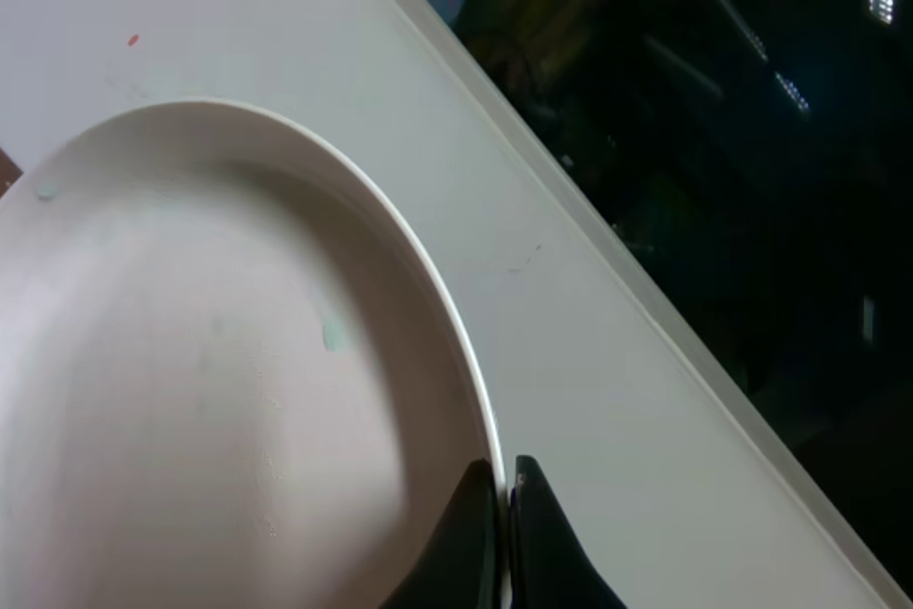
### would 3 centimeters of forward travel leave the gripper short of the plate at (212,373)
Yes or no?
Yes.

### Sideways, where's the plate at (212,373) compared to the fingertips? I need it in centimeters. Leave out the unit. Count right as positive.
-7.0

